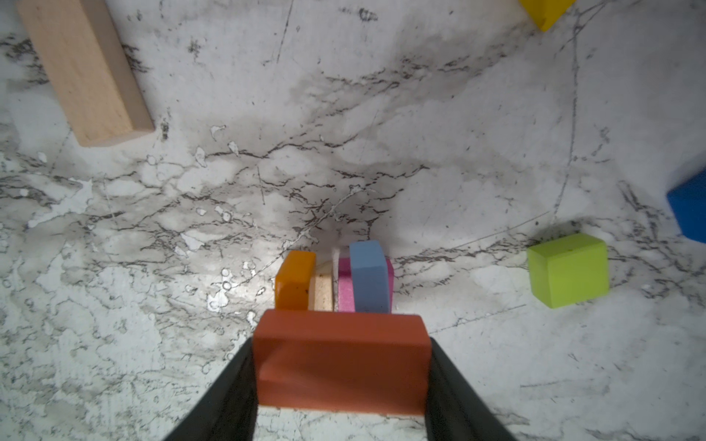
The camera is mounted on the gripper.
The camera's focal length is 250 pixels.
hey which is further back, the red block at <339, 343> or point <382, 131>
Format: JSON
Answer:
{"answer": "point <382, 131>"}
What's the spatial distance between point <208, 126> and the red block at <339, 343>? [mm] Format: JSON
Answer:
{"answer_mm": 118}
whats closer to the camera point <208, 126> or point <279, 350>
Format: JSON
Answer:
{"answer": "point <279, 350>"}
